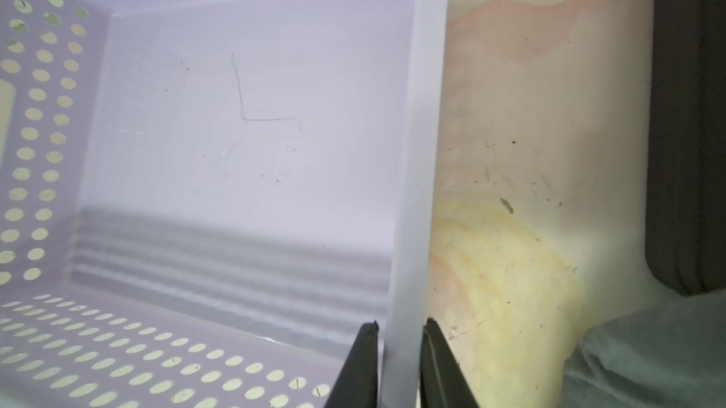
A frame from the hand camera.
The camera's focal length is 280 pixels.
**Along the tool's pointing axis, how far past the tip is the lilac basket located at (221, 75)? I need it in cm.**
About 15.3 cm.

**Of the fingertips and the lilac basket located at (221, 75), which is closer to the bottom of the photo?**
The fingertips are nearer the bottom of the photo than the lilac basket located at (221, 75).

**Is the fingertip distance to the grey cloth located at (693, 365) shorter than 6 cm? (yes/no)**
no

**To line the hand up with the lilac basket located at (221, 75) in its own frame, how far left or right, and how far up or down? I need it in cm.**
The sideways and vertical offset from the gripper's axis to the lilac basket located at (221, 75) is 13.1 cm left and 5.9 cm up.

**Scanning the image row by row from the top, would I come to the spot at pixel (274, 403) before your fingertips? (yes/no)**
No.

